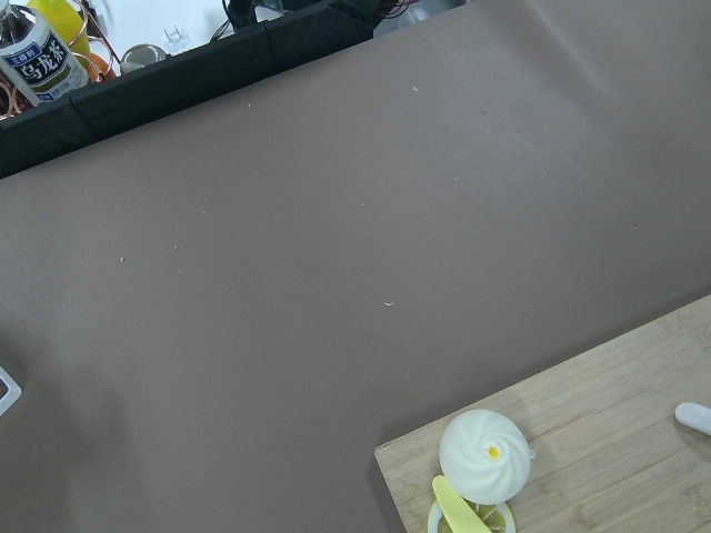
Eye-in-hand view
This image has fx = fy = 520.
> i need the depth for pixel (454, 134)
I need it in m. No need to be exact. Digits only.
0.48
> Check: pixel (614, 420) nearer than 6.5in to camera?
No
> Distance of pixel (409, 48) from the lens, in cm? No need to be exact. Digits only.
52
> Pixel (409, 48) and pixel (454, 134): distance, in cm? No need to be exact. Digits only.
11
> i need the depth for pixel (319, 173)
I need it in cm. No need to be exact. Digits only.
47
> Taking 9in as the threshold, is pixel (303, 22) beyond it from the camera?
Yes
